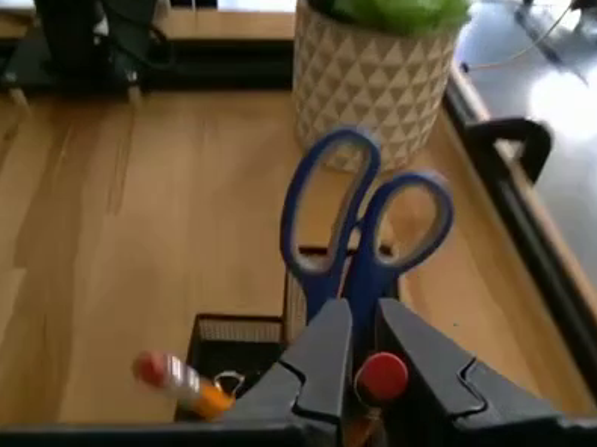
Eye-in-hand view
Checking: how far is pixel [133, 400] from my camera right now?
Around 28.1 centimetres.

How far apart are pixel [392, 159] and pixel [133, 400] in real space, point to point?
Roughly 26.7 centimetres in a straight line.

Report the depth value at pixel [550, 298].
The depth is 33.8 centimetres.

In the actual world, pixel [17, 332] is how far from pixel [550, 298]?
Around 35.4 centimetres, point to point.

